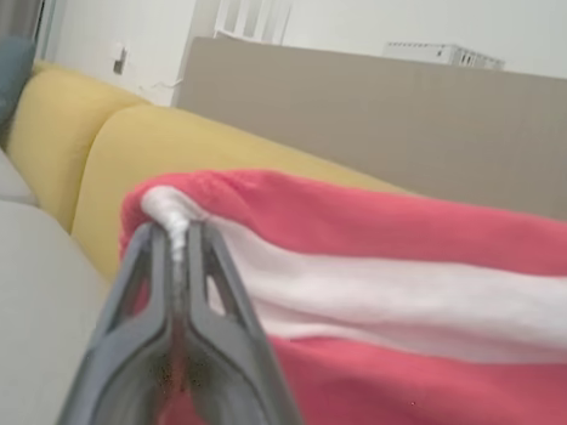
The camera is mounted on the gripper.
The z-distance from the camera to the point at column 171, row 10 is 1.9 m.
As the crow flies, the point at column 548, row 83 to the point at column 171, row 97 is 1.2 m.
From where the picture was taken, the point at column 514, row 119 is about 0.9 m away.
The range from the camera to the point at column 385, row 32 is 1.5 m.
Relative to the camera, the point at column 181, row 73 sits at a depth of 1.8 m.
